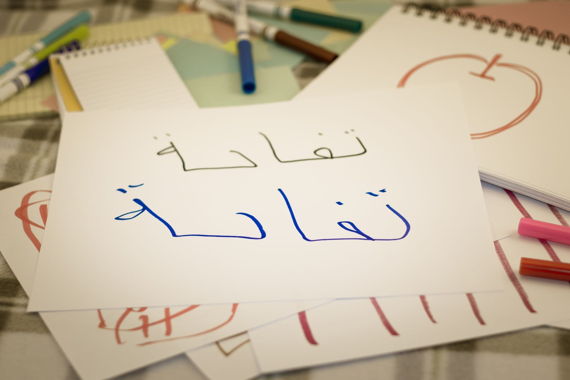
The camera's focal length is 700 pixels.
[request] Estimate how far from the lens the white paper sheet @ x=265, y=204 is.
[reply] 0.454 m
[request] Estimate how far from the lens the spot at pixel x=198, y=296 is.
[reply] 0.420 m
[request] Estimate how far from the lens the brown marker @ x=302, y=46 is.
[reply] 0.575 m
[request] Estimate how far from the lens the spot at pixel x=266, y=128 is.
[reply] 0.496 m
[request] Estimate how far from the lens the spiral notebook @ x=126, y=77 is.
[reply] 0.548 m
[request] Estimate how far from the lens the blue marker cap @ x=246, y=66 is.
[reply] 0.551 m
